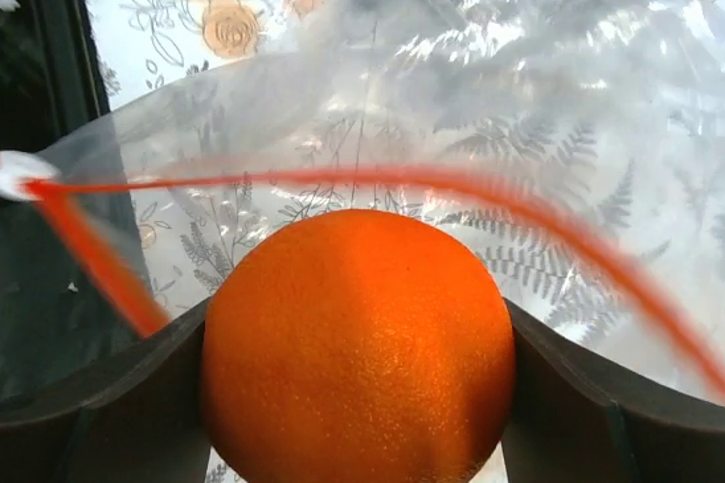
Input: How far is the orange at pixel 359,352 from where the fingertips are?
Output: About 53 millimeters
